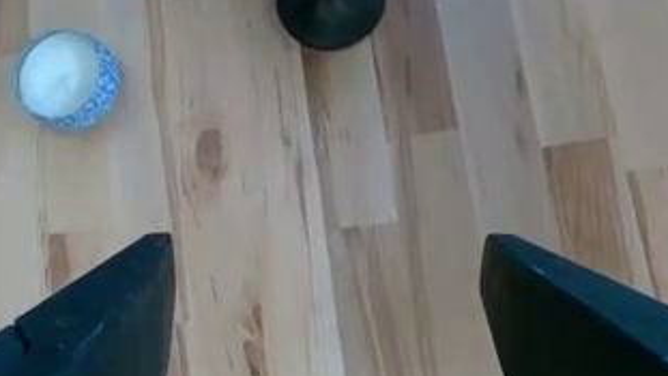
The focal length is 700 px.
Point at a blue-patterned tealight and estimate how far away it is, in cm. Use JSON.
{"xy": [69, 78], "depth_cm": 43.5}
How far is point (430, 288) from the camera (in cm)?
40.5
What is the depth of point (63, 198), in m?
0.450
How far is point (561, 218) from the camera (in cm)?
40.2
